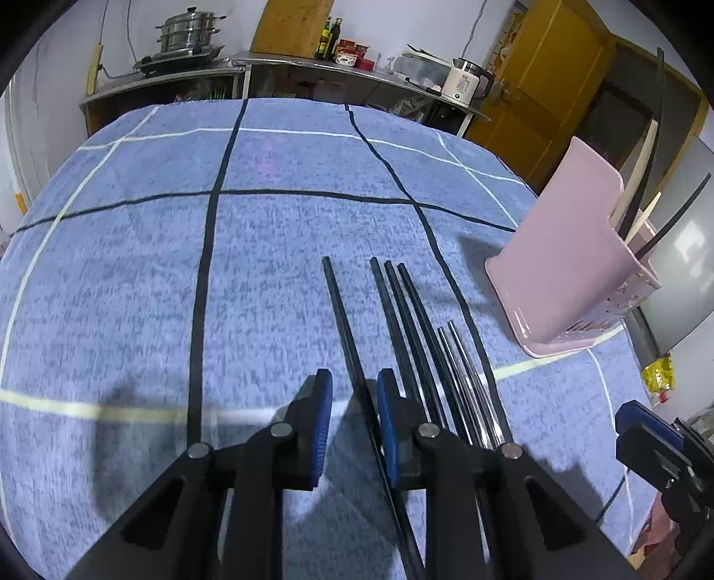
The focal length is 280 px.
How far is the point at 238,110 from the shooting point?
11.32 inches

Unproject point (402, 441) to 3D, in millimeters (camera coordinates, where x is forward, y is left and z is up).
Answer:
(74, -15, -40)

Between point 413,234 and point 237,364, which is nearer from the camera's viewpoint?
point 237,364

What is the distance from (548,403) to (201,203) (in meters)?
0.288

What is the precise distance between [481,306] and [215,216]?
19.8 cm

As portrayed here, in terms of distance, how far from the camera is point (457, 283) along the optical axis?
0.621 feet

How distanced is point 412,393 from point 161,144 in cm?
33.5

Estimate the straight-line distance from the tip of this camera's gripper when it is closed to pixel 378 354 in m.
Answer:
0.020

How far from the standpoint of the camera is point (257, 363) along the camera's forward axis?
122 mm

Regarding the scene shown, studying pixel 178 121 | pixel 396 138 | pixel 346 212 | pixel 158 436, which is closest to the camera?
pixel 158 436

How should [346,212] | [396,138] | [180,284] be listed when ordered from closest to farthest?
[180,284], [346,212], [396,138]

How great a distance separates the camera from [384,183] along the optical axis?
0.240 meters

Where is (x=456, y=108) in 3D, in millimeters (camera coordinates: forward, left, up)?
(1057, -527, 1011)

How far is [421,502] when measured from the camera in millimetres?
102

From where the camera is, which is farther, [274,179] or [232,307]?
[274,179]

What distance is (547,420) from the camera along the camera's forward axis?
0.465 ft

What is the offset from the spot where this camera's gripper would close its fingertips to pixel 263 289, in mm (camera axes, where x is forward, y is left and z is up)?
(14, 49, 44)

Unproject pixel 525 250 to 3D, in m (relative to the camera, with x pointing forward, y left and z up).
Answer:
(0.177, -0.131, 0.043)

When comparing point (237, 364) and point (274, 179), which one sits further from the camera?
point (274, 179)

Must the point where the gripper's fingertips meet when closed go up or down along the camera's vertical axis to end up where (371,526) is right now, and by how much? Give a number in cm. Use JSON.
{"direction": "down", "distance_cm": 6.1}

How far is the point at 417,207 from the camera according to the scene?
0.229 m

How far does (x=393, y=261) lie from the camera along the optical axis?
0.185 meters

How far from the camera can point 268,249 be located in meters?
0.162

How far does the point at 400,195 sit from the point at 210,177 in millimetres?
167

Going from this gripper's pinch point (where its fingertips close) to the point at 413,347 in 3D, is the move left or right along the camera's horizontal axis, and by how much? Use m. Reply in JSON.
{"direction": "right", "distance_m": 0.034}

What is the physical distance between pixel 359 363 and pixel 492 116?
1.578 metres

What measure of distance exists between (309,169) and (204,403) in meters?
0.208
